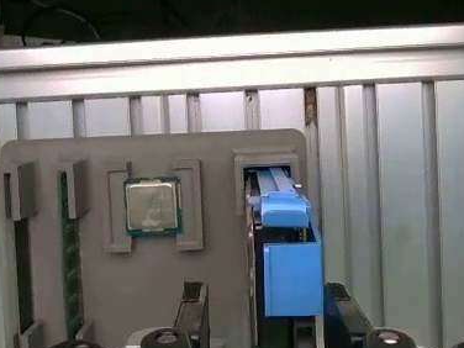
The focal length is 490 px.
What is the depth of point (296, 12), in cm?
115.7
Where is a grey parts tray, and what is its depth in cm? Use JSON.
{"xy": [94, 278], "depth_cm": 33.2}
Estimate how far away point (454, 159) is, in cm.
33.2
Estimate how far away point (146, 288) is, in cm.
33.1
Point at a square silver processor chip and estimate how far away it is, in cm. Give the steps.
Location: (151, 198)
Opposite edges: (151, 179), (154, 233)
Size in pixels = √((154 - 151)² + (233 - 179)²) = 54 px
Actual size ≈ 3.6 cm
Distance from the camera = focal length · actual size / size in pixels = 490 · 3.6 / 54 = 32.7 cm
